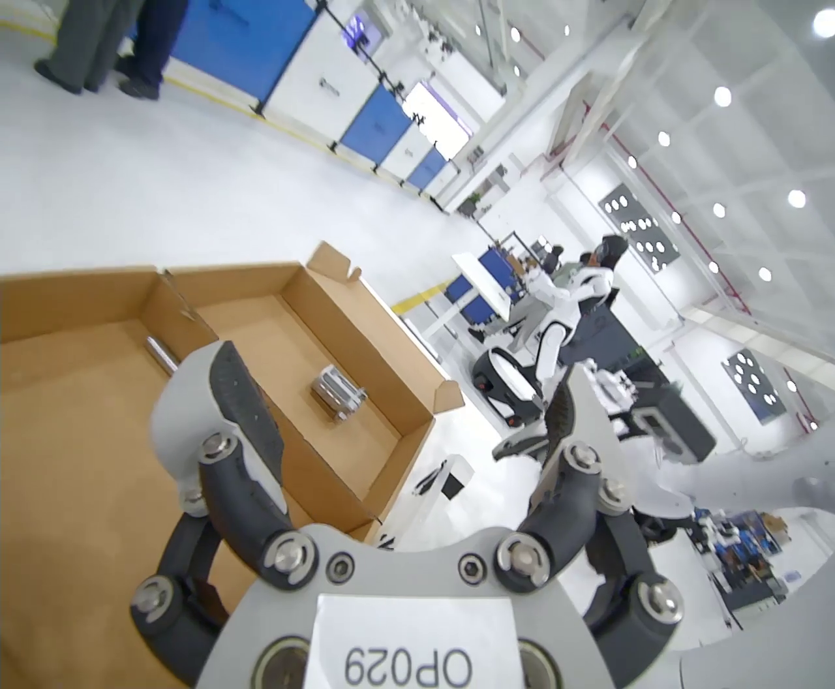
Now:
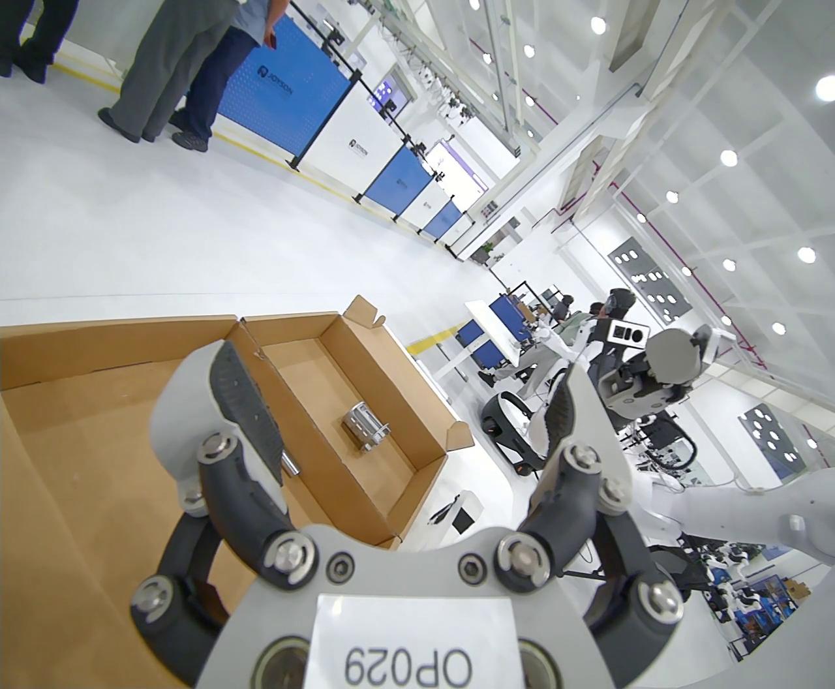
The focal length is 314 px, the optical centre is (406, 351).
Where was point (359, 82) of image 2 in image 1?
[326, 14]
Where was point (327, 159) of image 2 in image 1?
[295, 102]
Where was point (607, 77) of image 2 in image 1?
[598, 8]
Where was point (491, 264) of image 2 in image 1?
[478, 216]
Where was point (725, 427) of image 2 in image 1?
[707, 372]
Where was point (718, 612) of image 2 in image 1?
[699, 545]
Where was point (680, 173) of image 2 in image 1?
[673, 112]
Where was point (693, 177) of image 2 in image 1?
[685, 116]
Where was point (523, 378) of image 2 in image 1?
[513, 333]
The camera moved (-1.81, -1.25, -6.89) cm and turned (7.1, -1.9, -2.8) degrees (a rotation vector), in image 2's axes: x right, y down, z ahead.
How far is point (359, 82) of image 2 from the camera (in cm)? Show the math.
In image 1: (326, 14)
Lens distortion: too large to triangulate
Depth ≈ 297.3 cm
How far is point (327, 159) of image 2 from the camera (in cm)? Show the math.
In image 1: (295, 102)
Lens distortion: too large to triangulate
Depth ≈ 349.4 cm
